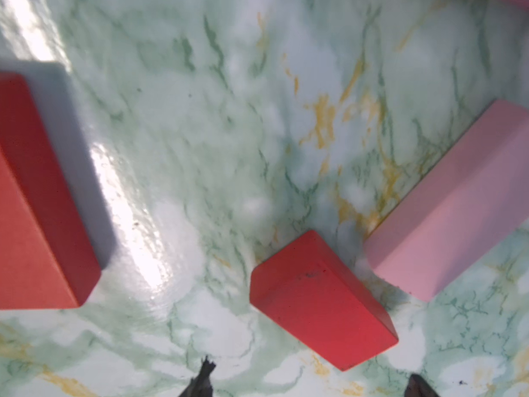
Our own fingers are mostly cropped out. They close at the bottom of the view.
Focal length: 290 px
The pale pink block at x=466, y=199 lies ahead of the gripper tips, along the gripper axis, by 1.5 cm.
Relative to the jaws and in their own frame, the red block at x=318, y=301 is 0.5 cm to the right, 2.1 cm up and 1.7 cm forward.
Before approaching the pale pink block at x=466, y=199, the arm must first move 4.7 cm to the right and 5.7 cm up.
